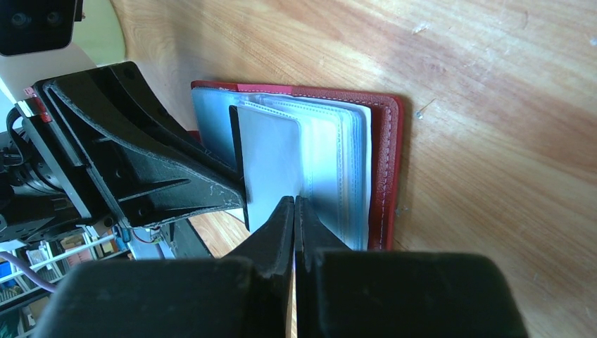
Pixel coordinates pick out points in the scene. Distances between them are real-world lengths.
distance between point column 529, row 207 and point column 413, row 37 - 2.4 inches
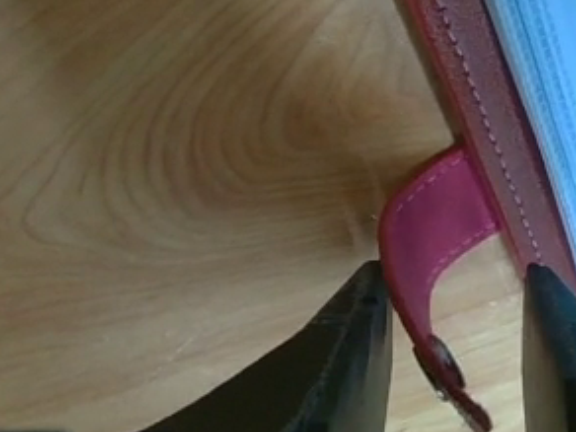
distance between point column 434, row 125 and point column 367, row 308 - 1.6 inches
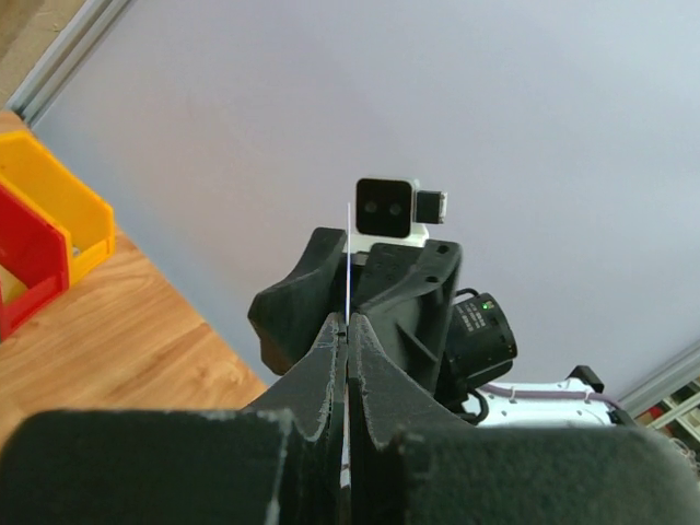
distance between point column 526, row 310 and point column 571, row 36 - 15.9 inches
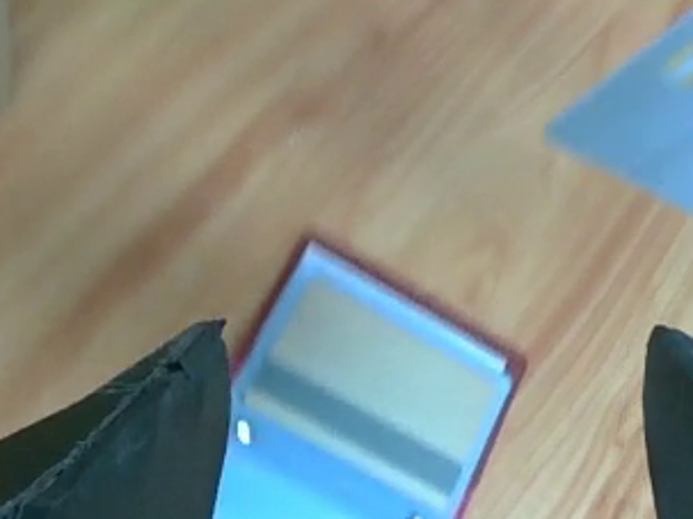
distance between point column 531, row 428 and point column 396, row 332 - 2.7 inches
